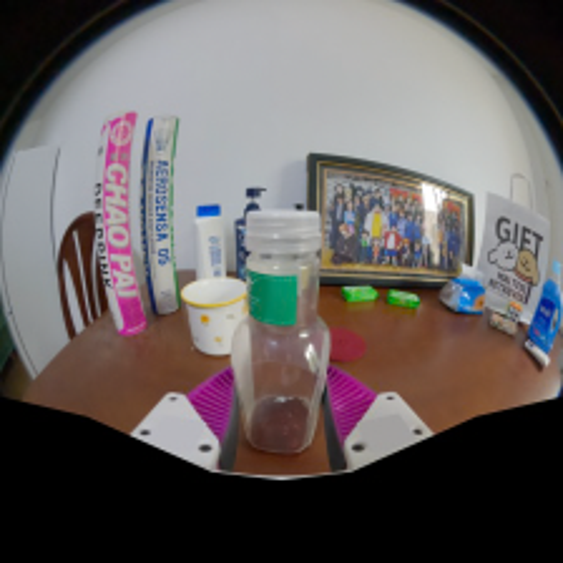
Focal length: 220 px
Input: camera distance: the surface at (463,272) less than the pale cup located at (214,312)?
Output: No.
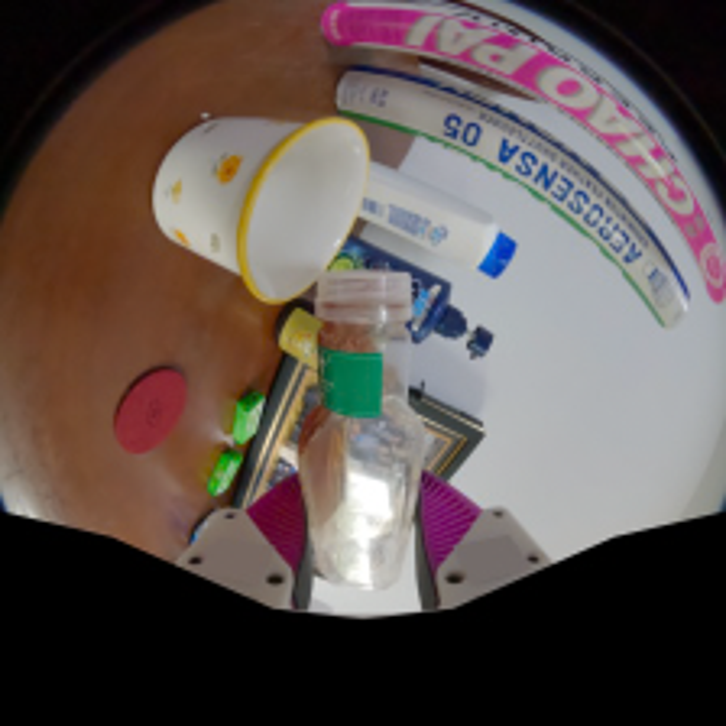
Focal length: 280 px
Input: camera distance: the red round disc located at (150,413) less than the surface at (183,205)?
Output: No.
